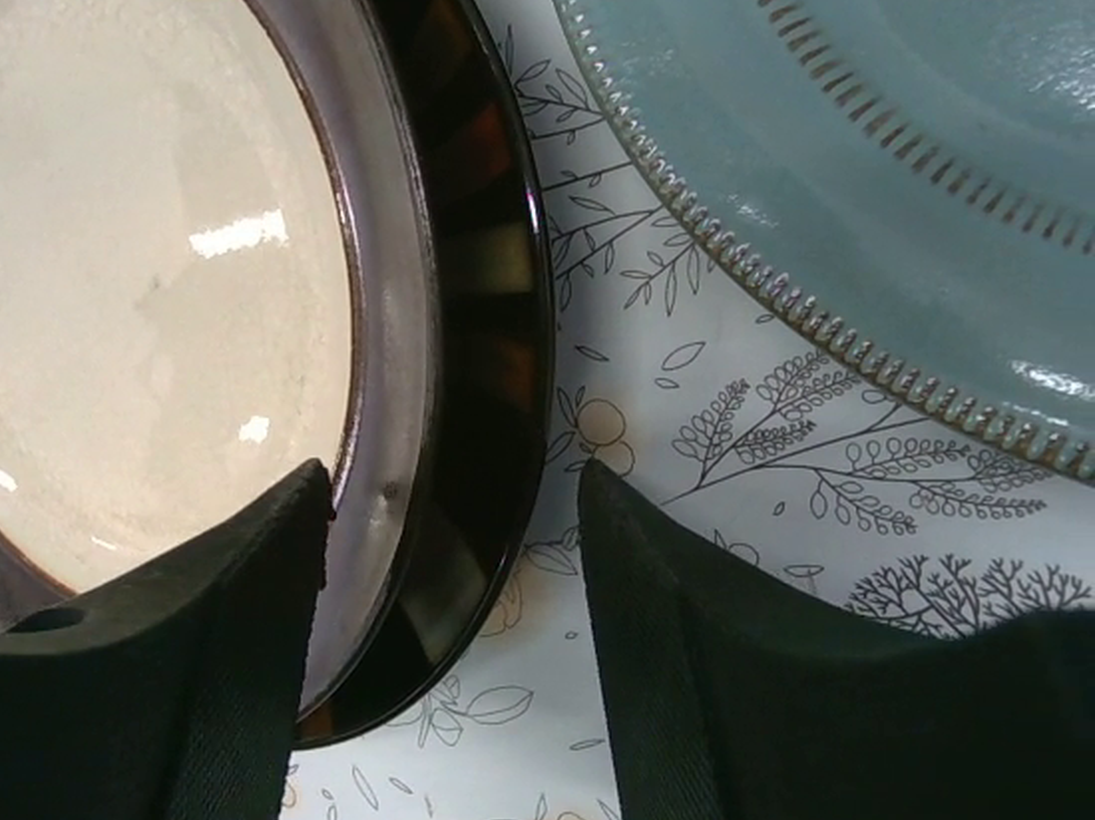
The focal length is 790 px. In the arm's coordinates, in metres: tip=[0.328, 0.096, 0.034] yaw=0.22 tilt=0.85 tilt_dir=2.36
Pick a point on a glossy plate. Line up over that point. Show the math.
Glossy plate: pixel (845, 78)
Where the gripper would land: (451, 477)
Offset right in the image: about 0.062 m
Offset up in the image: about 0.068 m
Image right, in the arm's axes = (cos(yaw), sin(yaw)) = (cos(0.22), sin(0.22)) = (0.976, 0.218)
Image up, in the arm's axes = (-sin(yaw), cos(yaw)) = (-0.218, 0.976)
Move = offset right * image right + offset up * image up = 0.062 * (0.976, 0.218) + 0.068 * (-0.218, 0.976) = (0.046, 0.080) m
Goal = tip + move = (0.328, 0.096) + (0.046, 0.080) = (0.374, 0.176) m
Distance to move = sqrt(0.046^2 + 0.080^2) = 0.092 m
Already lined up (within 0.02 m)? 0.092 >= 0.02, so no
